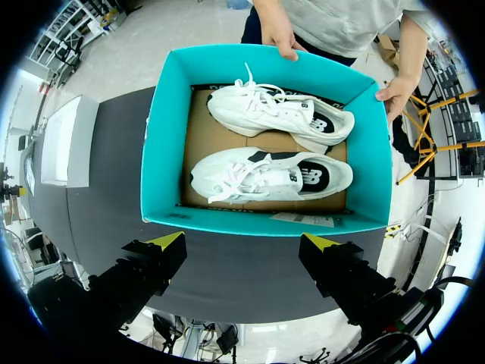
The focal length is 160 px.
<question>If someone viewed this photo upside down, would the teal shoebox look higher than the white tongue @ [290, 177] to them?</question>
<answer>No.</answer>
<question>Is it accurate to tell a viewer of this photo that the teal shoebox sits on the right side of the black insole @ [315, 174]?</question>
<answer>No.</answer>
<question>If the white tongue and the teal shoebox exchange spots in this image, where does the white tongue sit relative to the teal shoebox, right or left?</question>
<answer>Left.</answer>
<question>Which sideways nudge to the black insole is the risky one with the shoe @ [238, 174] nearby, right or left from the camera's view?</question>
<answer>Left.</answer>
